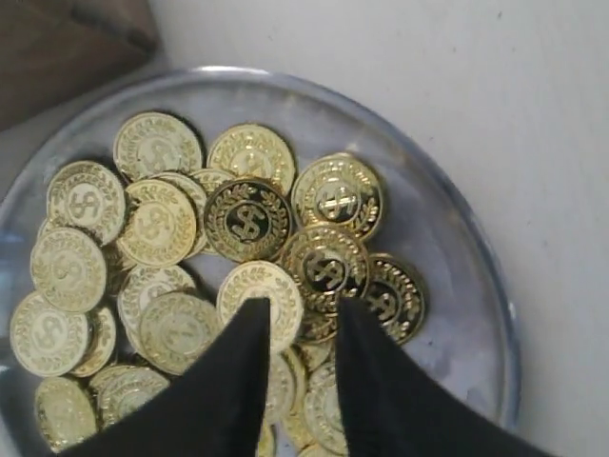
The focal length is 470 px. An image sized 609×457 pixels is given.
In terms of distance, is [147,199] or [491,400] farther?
[147,199]

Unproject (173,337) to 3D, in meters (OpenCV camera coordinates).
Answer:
(-0.049, 0.050, 0.181)

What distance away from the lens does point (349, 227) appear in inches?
6.68

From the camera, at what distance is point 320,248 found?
170mm

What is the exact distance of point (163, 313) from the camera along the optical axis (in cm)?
17.9

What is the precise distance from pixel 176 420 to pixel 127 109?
0.138 meters

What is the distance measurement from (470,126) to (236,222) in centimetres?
9.1

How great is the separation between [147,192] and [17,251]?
0.059 metres

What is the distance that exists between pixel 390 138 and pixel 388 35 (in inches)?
1.54

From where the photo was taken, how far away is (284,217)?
174mm

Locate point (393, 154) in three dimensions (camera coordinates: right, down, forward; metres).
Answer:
(0.031, -0.018, 0.162)

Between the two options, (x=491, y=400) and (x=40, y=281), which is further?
(x=40, y=281)

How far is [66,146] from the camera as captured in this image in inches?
7.15

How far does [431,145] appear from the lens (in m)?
0.167

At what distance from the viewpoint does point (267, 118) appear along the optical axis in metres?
0.173

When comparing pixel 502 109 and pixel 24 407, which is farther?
pixel 24 407

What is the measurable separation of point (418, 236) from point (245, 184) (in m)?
0.065

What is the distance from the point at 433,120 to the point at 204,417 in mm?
130

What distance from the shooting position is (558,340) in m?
0.161

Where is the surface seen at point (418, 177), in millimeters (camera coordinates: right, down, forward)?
(40, -10, 161)

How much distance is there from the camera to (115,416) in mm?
67
